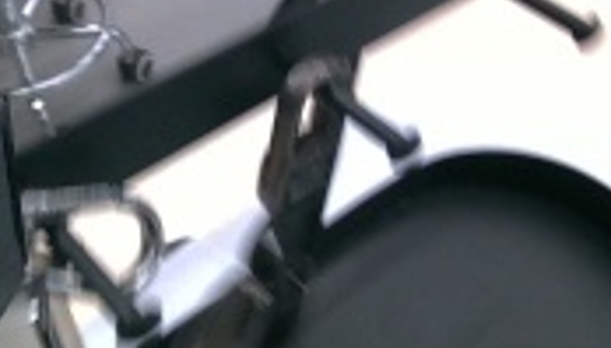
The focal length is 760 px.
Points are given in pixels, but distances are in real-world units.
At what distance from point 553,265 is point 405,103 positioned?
0.401 feet

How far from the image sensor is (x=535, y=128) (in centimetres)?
42.8

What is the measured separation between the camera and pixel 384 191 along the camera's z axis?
355 mm

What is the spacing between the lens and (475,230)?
37.6 cm

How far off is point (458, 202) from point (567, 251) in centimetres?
5.5

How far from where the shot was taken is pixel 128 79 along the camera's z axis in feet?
4.251

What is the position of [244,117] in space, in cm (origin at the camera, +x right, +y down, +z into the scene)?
(-1.4, -1.3, 17.9)

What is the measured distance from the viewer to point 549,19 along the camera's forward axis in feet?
0.634

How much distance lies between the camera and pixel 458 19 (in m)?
0.491

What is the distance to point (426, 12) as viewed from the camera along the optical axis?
0.204 metres

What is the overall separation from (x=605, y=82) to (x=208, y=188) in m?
0.255

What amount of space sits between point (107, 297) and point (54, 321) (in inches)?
0.95

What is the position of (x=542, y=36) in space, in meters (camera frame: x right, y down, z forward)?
(0.155, -0.090, 0.496)

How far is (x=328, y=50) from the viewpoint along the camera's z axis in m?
0.185

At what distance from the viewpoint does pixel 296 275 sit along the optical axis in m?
0.314

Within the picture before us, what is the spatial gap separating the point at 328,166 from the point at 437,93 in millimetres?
203

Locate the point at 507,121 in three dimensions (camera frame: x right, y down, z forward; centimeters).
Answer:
(11.3, -3.0, 42.9)
